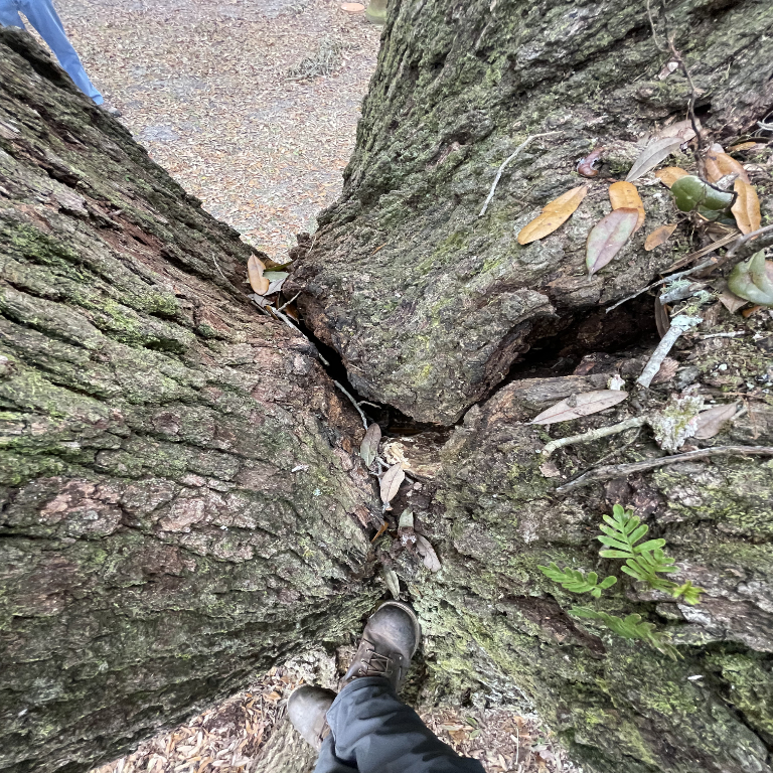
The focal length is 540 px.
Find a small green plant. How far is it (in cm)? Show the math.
Pixel: (634, 567)
Endpoints: (600, 526), (674, 657)
Size in the image = sqrt((674 - 600)**2 + (657 - 526)**2) = 150 px
Real size ~ 14.5 cm
Depth = focal length * real size / size in the image = 540 * 14.5 / 150 = 52.2 cm
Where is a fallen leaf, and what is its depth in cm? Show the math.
Pixel: (580, 406)
Endpoints: (529, 422), (627, 393)
Size in the image = sqrt((627 - 529)**2 + (422 - 393)**2) = 102 px
Real size ~ 11.0 cm
Depth = focal length * real size / size in the image = 540 * 11.0 / 102 = 58.2 cm
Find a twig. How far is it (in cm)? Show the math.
Pixel: (594, 434)
Endpoints: (542, 451), (646, 419)
Size in the image = sqrt((646 - 542)**2 + (451 - 419)**2) = 109 px
Real size ~ 11.5 cm
Depth = focal length * real size / size in the image = 540 * 11.5 / 109 = 57.0 cm
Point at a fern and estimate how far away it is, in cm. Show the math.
Pixel: (630, 629)
Endpoints: (572, 607), (680, 655)
Size in the image = sqrt((680 - 572)**2 + (655 - 607)**2) = 118 px
Real size ~ 11.6 cm
Depth = focal length * real size / size in the image = 540 * 11.6 / 118 = 53.1 cm
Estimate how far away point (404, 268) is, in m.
0.725
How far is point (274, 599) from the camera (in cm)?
62.5
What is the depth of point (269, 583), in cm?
62.0
